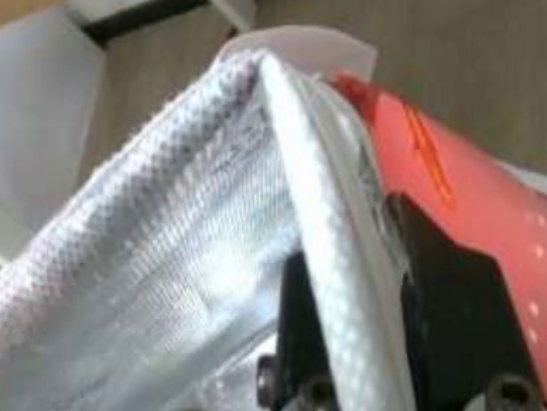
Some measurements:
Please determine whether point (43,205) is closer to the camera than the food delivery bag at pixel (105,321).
No

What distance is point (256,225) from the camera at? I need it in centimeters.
13.4 cm

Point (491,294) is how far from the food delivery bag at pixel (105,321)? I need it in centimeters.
7.6 cm

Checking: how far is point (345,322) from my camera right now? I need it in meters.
0.093 m

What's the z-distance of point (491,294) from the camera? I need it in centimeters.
11.3 cm

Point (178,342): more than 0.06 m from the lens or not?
Yes

